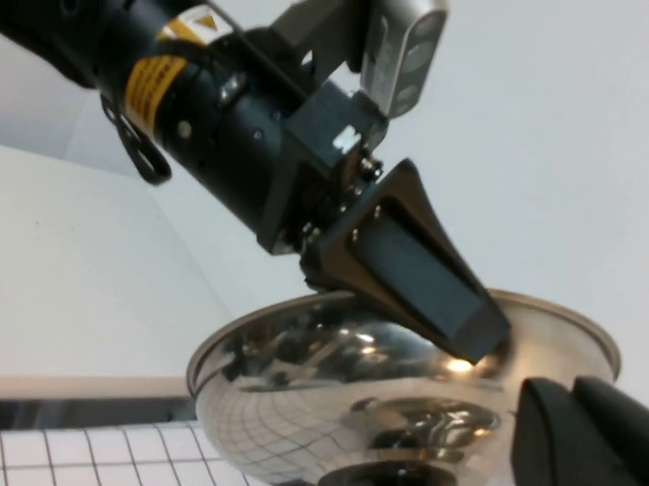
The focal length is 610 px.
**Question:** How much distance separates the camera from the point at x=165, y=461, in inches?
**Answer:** ~23.6 in

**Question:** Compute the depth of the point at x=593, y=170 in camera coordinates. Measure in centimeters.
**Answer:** ~51.9 cm

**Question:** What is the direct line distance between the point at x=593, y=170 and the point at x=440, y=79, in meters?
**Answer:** ~0.200 m

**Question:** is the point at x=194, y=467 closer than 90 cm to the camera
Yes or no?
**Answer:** Yes

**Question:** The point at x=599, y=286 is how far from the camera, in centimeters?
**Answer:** ~50.6 cm

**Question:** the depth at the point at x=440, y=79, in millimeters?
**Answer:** ~647 mm

